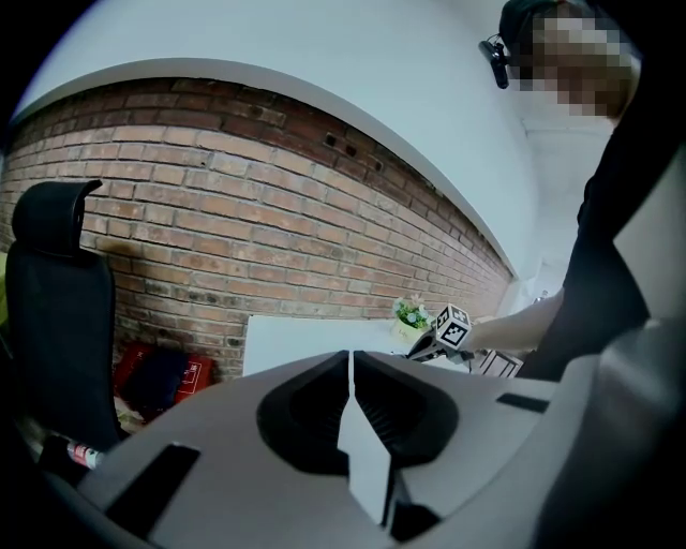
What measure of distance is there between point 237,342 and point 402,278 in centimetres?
76.9

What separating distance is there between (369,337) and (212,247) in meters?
0.636

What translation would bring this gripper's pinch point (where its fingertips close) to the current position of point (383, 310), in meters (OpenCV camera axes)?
(0.181, 0.128, 0.671)

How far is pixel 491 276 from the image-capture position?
54.61 inches

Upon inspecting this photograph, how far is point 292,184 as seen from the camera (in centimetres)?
43.7

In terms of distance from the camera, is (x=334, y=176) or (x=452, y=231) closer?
(x=334, y=176)

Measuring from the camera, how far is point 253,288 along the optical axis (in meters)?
0.489

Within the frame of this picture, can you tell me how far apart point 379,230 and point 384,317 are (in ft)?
1.469

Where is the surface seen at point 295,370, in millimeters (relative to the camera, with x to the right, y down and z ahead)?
(-27, 53, 79)

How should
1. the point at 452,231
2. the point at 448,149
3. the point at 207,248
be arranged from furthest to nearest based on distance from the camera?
1. the point at 452,231
2. the point at 448,149
3. the point at 207,248

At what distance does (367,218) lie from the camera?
578 mm

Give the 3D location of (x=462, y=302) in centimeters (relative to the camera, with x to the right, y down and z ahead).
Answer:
(101.4, 25.0, 121.0)

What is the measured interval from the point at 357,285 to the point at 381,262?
14.2cm

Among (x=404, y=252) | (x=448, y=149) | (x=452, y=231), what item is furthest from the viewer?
(x=452, y=231)

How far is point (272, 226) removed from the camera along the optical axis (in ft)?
1.496

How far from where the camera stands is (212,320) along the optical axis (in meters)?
0.455

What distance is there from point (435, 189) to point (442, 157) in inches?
9.11

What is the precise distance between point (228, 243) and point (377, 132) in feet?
1.833

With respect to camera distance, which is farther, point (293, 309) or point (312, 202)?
point (293, 309)

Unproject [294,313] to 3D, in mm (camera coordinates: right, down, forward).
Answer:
(-192, 149, 582)

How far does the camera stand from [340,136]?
434mm

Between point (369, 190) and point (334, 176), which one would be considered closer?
point (334, 176)

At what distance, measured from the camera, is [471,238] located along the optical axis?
3.102ft

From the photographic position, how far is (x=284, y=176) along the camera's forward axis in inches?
16.52

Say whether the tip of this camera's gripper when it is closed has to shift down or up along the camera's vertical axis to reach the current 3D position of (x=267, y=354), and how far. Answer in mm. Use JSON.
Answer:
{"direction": "down", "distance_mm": 161}

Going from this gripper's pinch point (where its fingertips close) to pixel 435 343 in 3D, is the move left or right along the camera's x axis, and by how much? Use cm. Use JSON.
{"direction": "right", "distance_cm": 23.2}

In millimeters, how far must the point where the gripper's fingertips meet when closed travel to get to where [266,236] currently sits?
459
